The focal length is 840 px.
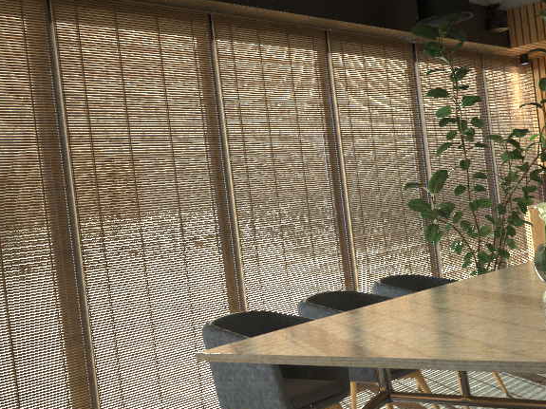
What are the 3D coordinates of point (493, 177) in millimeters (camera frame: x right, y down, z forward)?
(2457, -294, 9617)

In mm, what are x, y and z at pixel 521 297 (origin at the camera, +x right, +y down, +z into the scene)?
(1285, 484, 4445)

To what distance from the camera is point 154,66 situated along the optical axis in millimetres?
5806

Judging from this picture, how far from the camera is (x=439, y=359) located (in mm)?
2995

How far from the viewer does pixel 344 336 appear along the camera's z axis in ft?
12.4

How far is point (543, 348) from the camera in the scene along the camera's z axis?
9.78ft

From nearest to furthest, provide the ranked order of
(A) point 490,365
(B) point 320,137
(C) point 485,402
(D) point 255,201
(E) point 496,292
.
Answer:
(A) point 490,365 → (C) point 485,402 → (E) point 496,292 → (D) point 255,201 → (B) point 320,137

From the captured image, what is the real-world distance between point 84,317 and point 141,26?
6.67 feet

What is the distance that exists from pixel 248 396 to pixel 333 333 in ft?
3.11

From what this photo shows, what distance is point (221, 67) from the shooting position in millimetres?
6336

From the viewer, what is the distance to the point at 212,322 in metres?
4.88

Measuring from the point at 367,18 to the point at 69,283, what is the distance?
3.83m

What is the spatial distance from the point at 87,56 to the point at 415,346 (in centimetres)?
310

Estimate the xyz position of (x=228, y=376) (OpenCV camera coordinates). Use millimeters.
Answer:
(-251, 966, 4704)

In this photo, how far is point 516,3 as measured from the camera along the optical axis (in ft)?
30.9

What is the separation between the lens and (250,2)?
248 inches

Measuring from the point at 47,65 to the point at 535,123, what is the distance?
7.19 meters

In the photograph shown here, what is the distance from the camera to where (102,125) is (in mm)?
5396

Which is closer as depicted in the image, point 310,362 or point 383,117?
point 310,362

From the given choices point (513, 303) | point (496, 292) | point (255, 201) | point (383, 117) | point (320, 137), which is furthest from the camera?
point (383, 117)

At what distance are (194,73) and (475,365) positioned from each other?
3.76 metres

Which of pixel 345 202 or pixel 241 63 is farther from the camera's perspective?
pixel 345 202

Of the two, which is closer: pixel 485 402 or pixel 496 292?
pixel 485 402
